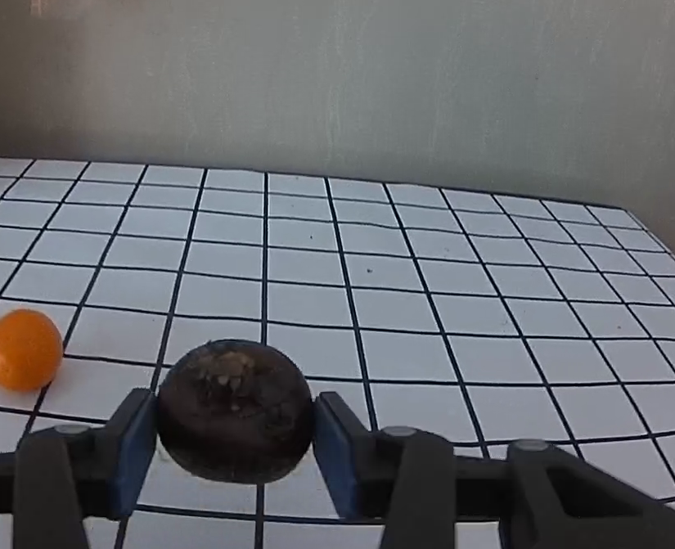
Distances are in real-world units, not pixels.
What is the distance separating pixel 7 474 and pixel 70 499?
1.9 centimetres

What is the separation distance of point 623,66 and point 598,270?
213mm

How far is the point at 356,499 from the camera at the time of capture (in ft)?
0.324

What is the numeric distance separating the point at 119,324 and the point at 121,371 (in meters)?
0.037

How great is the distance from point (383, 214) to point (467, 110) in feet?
0.463

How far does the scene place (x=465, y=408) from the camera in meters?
0.274

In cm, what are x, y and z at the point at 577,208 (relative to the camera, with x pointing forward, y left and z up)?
(51.6, -21.7, 5.7)

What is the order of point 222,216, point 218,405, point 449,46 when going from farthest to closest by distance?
1. point 449,46
2. point 222,216
3. point 218,405

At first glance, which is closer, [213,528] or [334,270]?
[213,528]

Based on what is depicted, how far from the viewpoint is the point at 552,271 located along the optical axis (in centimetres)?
40.6

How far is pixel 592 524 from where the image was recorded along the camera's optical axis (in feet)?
0.221

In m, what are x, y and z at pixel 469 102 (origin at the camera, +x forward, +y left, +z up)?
(0.502, -0.116, 0.145)

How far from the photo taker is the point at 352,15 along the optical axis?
1.499ft

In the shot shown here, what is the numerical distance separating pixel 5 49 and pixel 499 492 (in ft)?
1.669

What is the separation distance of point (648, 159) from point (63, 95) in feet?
1.796

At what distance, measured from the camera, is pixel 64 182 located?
0.419m

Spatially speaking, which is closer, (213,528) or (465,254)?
(213,528)

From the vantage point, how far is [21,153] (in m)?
0.479

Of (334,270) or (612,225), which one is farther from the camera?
(612,225)

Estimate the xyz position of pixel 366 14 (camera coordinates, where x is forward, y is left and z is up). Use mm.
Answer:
(458, -29, 207)

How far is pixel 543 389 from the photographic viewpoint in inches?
11.51

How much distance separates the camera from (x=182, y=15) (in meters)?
0.442

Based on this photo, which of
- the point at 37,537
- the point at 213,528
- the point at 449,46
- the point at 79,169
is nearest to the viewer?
the point at 37,537
